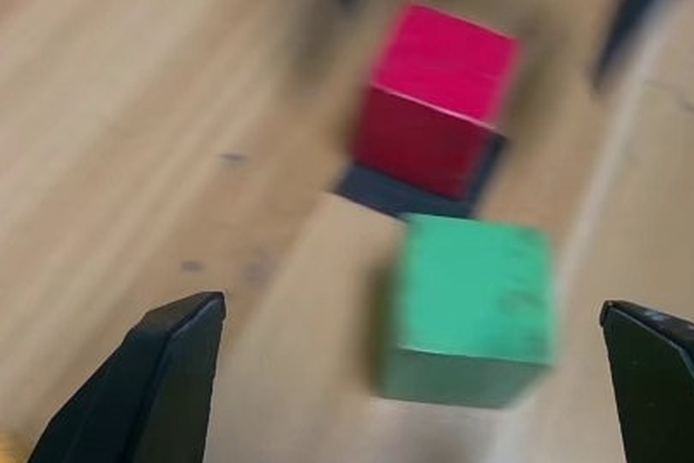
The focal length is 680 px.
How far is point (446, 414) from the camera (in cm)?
19.6
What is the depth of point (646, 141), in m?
0.253
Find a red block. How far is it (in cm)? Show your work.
Position in the image: (441, 79)
Endpoints: (405, 180), (462, 20)
Size in the image = √((462 − 405)² + (180 − 20)²) = 170 px
True size ≈ 5.3 cm
Depth = focal length × true size ÷ size in the image = 680 × 5.3 ÷ 170 = 21.2 cm
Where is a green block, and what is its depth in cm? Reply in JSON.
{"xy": [470, 336], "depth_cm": 16.6}
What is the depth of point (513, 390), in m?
0.182
